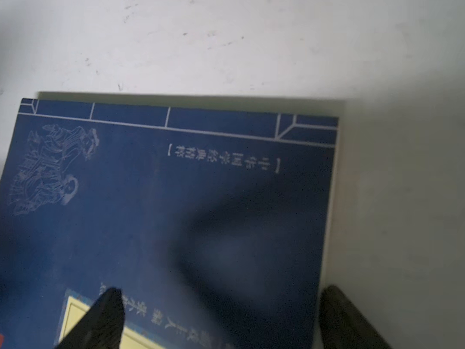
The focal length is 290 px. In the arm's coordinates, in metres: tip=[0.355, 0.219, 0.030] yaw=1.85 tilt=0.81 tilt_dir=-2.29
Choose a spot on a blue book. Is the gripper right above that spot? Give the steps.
Blue book: at (172, 205)
Going straight down, the gripper lands at: (232, 296)
Gap right in the image ≈ -0.026 m
Gap up in the image ≈ 0.028 m
Image right, in the arm's axes = (cos(yaw), sin(yaw)) = (cos(1.85), sin(1.85)) = (-0.276, 0.961)
Image up, in the arm's axes = (-sin(yaw), cos(yaw)) = (-0.961, -0.276)
Move = gap right × image right + gap up × image up = -0.026 × (-0.276, 0.961) + 0.028 × (-0.961, -0.276) = (-0.020, -0.033) m
Goal = tip + move = (0.355, 0.219) + (-0.020, -0.033) = (0.335, 0.186) m
Length of the move = √((-0.020)² + (-0.033)²) = 0.039 m
Lined up (within 0.02 m)? 0.039 ≥ 0.02, so no
